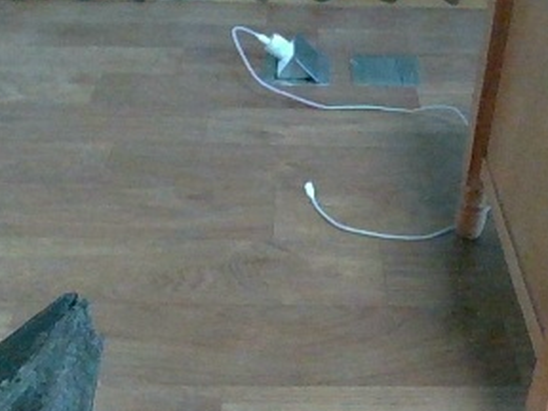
From where this photo was taken, how far away is point x=354, y=290? -> It's 90.7 cm away.
Looking at this photo, is point x=518, y=92 or point x=252, y=259 farther from where the picture was taken? -> Point x=252, y=259 is further away.
How far does point x=297, y=282 lie from the point of view of this shot? -> That's 92.2 cm.
Find how much deeper point x=107, y=137 is than point x=491, y=137 in this image. -> 34.2 cm.
Estimate the camera's range to point x=404, y=170. -> It's 112.0 cm away.
